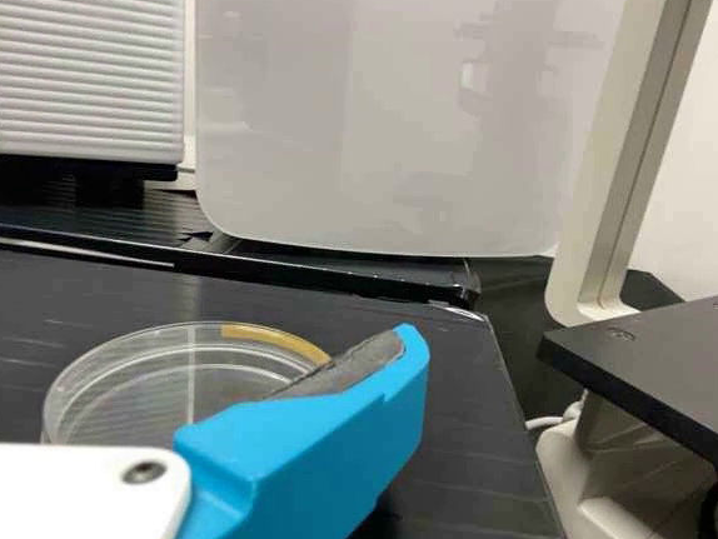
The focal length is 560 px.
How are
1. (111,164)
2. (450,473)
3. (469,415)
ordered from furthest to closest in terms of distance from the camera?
(111,164) > (469,415) > (450,473)

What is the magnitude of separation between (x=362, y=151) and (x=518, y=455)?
23.8cm

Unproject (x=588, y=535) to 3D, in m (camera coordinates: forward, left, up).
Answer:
(0.282, -0.114, -0.132)

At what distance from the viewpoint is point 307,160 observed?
37.0 centimetres

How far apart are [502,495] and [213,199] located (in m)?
0.269

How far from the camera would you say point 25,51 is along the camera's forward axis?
1.344ft

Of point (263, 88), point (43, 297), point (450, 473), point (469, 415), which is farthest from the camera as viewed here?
point (263, 88)

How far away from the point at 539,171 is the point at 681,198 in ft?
2.555

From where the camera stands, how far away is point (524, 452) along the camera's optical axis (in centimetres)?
18.9

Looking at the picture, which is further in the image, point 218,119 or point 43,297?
point 218,119

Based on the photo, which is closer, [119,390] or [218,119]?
[119,390]

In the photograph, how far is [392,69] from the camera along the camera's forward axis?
355 mm

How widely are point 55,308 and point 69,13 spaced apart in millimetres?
266

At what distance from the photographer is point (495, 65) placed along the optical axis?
14.36 inches

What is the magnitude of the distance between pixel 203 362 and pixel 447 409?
9.1 cm

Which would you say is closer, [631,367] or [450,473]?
[450,473]

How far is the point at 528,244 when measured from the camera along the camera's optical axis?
1.397 feet

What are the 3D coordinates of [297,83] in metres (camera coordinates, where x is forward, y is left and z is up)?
(0.349, 0.038, 0.115)

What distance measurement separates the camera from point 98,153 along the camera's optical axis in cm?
46.0

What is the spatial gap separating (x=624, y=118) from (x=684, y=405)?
0.154 meters

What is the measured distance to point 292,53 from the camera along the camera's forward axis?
1.118ft

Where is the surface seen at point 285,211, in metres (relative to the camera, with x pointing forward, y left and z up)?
(0.382, 0.050, 0.039)

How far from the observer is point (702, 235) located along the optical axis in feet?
3.145
